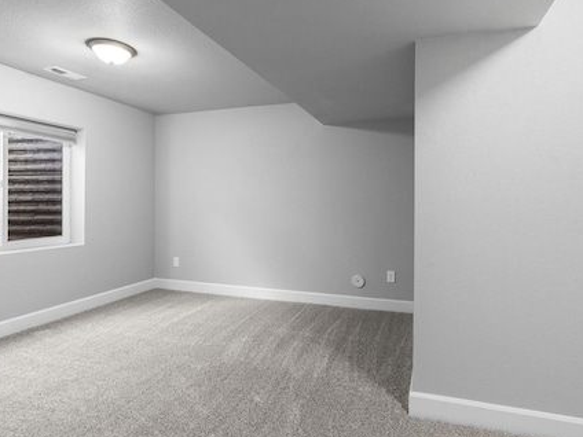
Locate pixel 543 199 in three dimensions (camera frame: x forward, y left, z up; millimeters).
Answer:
(1740, -1228, 91)

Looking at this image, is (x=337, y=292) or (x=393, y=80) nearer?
(x=393, y=80)

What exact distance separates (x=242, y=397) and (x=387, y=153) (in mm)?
2824

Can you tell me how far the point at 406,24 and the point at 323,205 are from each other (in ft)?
8.69

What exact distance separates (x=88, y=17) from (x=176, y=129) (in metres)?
2.56

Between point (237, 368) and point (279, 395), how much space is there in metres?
0.47

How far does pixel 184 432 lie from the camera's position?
1.95 m

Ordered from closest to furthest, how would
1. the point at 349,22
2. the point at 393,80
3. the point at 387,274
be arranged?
the point at 349,22 < the point at 393,80 < the point at 387,274

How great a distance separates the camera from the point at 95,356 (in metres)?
2.89

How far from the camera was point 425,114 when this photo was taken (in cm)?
194

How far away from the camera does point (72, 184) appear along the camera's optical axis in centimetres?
413

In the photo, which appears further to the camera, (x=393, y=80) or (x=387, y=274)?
(x=387, y=274)

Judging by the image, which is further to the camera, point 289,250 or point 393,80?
point 289,250

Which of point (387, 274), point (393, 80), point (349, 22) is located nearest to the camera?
point (349, 22)

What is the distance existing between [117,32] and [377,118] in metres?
2.52

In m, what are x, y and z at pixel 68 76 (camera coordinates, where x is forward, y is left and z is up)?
(3.53, 2.03, 1.31)

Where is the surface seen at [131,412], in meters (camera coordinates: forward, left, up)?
(2.14, 0.87, -1.06)

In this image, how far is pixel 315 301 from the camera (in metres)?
4.31

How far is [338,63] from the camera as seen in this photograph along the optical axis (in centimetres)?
236

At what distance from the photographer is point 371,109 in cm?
350

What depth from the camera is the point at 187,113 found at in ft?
15.9

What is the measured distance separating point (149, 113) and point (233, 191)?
1537 millimetres

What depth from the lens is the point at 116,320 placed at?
3.72 meters
